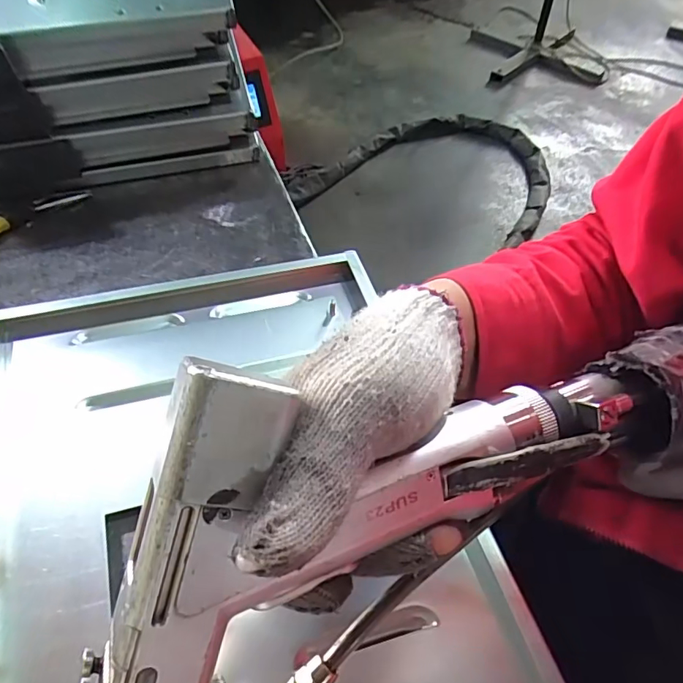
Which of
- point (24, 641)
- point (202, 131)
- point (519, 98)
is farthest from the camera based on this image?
point (519, 98)

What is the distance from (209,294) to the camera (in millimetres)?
371

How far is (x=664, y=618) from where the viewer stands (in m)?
0.353

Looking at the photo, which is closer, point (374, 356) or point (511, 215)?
point (374, 356)

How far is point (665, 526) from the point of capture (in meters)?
0.305

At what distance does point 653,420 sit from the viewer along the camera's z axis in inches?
9.15

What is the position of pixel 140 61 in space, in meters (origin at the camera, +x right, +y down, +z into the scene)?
(-0.167, -0.230, 0.421)

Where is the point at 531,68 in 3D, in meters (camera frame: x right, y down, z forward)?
(0.833, -1.197, 2.328)

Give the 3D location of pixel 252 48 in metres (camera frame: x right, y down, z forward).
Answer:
(-0.293, -0.943, 1.672)

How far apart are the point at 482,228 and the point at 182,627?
5.553ft

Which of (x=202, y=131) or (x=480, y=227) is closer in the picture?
(x=202, y=131)

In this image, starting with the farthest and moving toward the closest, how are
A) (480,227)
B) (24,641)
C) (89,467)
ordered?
(480,227)
(89,467)
(24,641)

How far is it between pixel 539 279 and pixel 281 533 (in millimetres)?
209

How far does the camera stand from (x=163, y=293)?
36.4 centimetres

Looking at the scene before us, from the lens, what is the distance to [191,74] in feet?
1.438

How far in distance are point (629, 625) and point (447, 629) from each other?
0.750 ft

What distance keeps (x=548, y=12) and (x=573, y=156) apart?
0.875 m

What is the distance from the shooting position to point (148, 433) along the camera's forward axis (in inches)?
12.20

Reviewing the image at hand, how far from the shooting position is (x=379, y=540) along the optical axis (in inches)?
7.23

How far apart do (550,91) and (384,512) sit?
8.156 ft

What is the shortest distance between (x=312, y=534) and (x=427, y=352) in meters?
0.082

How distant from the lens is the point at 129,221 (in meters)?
0.453

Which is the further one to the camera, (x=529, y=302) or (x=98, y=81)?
(x=98, y=81)
